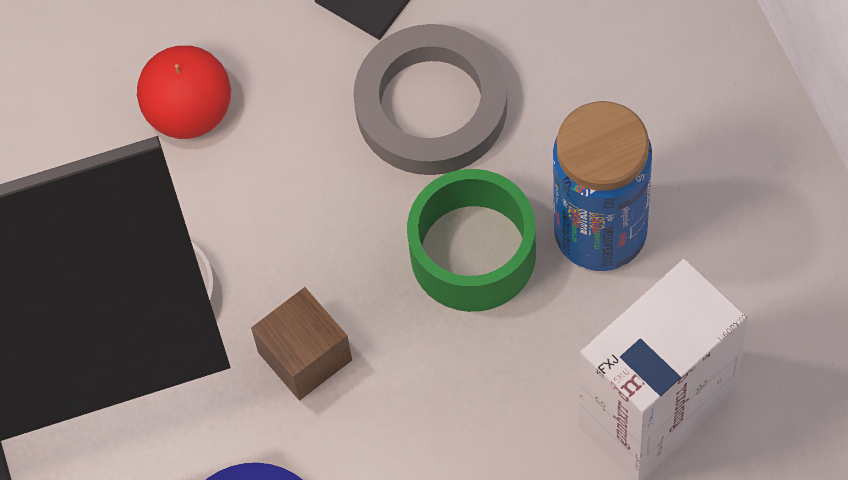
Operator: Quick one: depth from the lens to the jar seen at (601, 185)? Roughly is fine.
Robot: ~1.9 m
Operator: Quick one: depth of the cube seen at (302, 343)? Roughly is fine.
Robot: ~1.9 m
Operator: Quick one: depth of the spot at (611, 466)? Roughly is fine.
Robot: ~2.0 m
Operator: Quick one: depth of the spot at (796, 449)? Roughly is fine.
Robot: ~2.0 m
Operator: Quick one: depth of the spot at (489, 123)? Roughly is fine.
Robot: ~2.0 m
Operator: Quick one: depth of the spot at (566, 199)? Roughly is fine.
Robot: ~1.9 m
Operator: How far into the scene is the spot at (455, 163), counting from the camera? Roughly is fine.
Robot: ~2.0 m
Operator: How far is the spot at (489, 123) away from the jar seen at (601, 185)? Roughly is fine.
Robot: ~0.2 m
